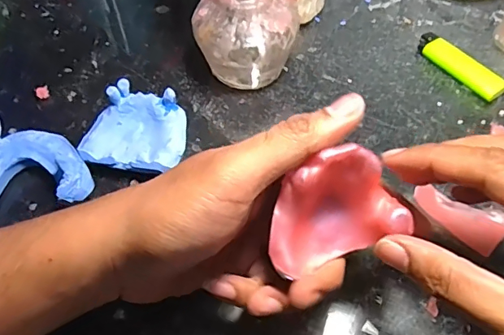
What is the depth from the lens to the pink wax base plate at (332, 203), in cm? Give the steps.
Edge pixels: (270, 260), (407, 207)
True span parallel to the image plane ≈ 6.5 cm
Apparent span = √((407 − 270)² + (260 − 207)²) = 147 px
Focal length ≈ 470 px
Distance from the camera = focal length × true span / apparent span = 470 × 6.5 / 147 = 20.8 cm
